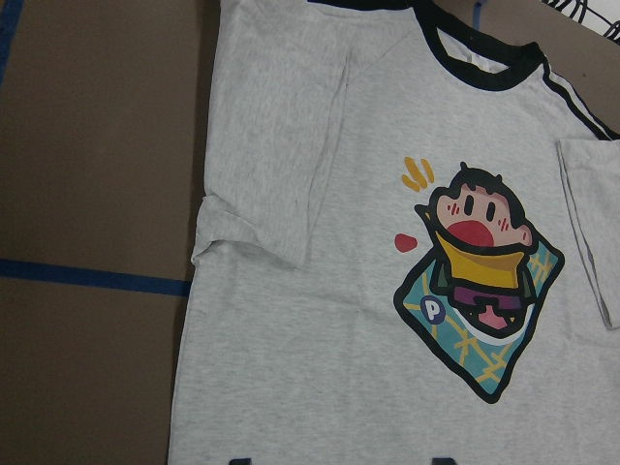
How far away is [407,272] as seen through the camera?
0.375m

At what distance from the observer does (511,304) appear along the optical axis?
420mm

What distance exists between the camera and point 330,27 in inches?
15.44

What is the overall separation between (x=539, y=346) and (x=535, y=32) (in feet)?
1.197

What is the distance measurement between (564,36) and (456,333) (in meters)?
0.421

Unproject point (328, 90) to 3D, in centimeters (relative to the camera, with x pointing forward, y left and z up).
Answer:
(37.5, -1.5, 12.1)

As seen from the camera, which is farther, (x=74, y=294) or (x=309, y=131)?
(x=309, y=131)

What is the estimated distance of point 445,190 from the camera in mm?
412

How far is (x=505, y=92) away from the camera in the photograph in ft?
1.574

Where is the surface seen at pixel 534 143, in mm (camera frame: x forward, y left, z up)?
(485, -241, 98)

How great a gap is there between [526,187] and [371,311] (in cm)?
23.6

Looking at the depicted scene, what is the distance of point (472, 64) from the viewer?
463 millimetres

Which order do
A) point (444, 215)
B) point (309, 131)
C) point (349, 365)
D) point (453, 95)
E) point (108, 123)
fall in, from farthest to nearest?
point (453, 95)
point (444, 215)
point (309, 131)
point (349, 365)
point (108, 123)

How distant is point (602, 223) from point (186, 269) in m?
0.456

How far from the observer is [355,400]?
32.8 cm

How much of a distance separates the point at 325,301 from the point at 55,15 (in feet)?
0.870

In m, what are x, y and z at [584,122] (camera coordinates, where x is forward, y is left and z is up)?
(0.532, -0.324, 0.133)

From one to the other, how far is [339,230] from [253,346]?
0.111 m

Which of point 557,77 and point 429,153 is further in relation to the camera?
point 557,77

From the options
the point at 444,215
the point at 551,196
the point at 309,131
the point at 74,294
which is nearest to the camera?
the point at 74,294

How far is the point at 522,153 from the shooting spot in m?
0.473

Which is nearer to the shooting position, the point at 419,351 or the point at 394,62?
the point at 419,351

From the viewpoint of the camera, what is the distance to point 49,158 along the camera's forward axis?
0.273m
